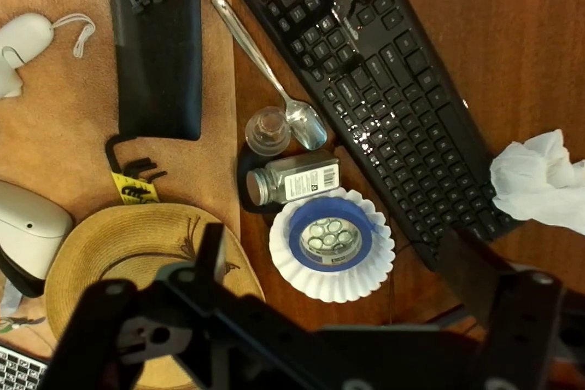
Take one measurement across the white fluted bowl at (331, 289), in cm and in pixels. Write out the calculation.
Real span ≈ 16.0 cm
Edges: (275, 265), (391, 231)
Span in pixels = √((391 - 275)² + (265 - 231)²) = 121 px
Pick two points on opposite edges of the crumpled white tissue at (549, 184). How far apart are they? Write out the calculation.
Real span ≈ 10.4 cm
Edges: (540, 222), (563, 135)
Span in pixels = √((563 - 540)² + (222 - 135)²) = 90 px
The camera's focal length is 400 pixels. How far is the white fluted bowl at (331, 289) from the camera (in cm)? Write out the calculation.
Depth = focal length · real span / span in pixels = 400 · 16.0 / 121 = 52.9 cm
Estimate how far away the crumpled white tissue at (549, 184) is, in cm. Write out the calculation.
Depth = focal length · real span / span in pixels = 400 · 10.4 / 90 = 46.2 cm
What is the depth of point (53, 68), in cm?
49.6
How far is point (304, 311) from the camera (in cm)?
62.8
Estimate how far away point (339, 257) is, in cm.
54.2
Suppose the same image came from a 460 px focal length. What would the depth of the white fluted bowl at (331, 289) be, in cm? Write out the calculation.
Depth = focal length · real span / span in pixels = 460 · 16.0 / 121 = 60.8 cm
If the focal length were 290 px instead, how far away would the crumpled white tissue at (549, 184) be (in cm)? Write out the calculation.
Depth = focal length · real span / span in pixels = 290 · 10.4 / 90 = 33.5 cm
